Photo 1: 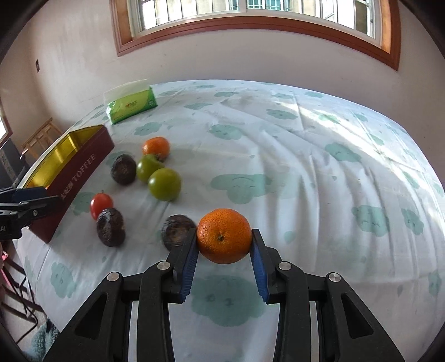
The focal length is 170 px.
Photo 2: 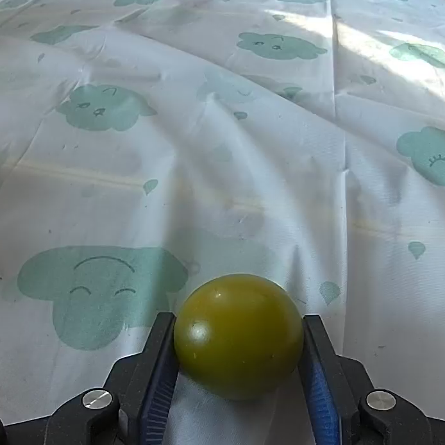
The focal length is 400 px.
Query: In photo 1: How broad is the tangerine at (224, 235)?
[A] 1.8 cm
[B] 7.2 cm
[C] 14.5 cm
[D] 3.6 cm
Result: D
